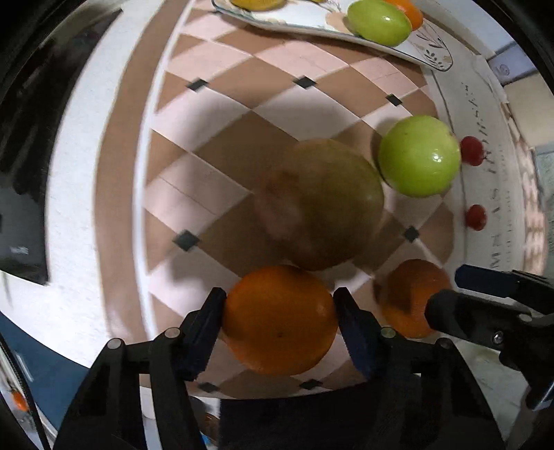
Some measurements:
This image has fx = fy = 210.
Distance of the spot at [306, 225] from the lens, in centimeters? The camera is 8.3 cm from the spot at [306, 225].
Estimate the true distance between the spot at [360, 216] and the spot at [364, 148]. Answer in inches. Best guess: 3.3 in.
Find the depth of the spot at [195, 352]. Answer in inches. The spot at [195, 352] sits about 2.7 in away.
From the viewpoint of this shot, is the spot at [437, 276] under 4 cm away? No.
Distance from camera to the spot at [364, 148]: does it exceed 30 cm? No.
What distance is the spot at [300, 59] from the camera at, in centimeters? Looks like 13.1 cm.
